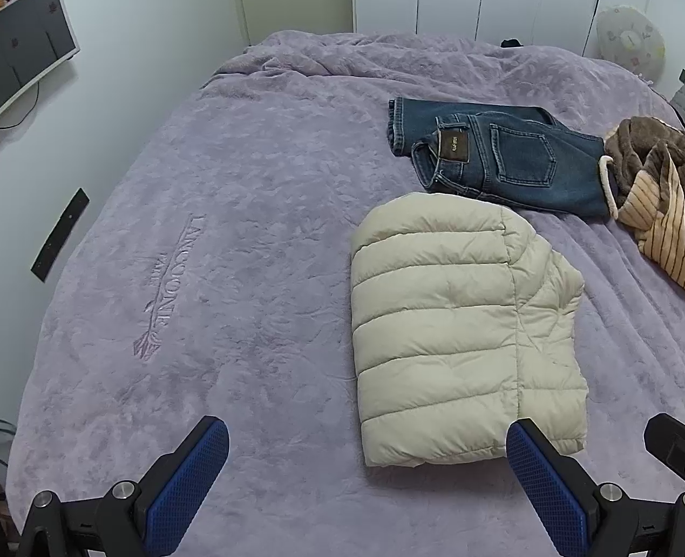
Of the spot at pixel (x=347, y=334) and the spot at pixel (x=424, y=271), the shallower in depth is the spot at pixel (x=424, y=271).
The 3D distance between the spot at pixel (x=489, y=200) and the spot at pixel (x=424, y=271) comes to 280 mm.
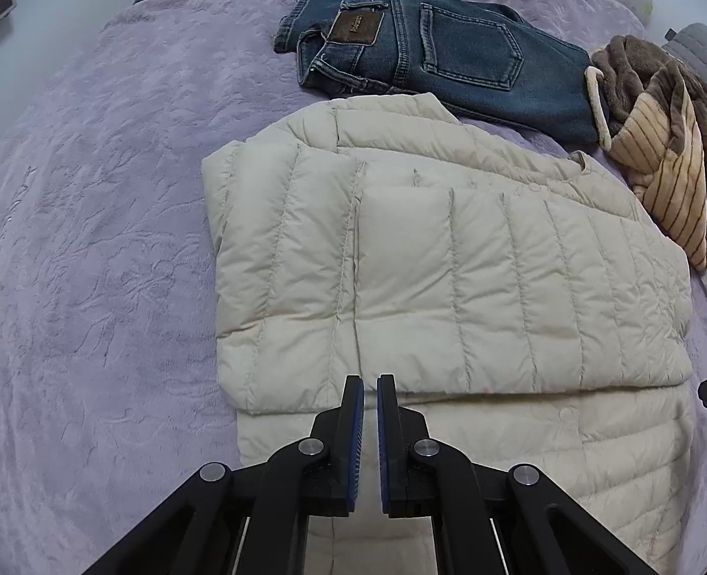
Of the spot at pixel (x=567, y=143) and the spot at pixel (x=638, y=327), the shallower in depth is the spot at pixel (x=638, y=327).
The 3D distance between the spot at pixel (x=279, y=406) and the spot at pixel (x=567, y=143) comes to 417 mm.
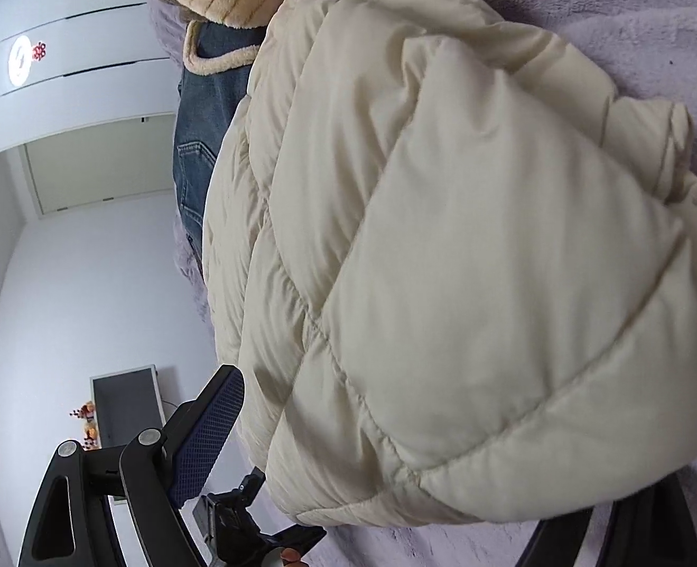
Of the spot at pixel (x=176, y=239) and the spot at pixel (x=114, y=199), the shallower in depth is the spot at pixel (x=176, y=239).
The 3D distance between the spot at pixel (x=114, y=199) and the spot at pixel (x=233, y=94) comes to 2597 mm.
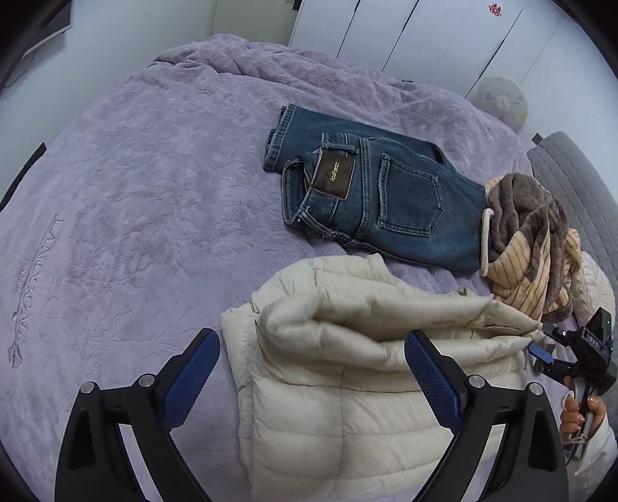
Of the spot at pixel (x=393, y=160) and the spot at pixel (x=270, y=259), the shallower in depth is the spot at pixel (x=270, y=259).
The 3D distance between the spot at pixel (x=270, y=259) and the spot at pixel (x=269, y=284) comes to 49 mm.
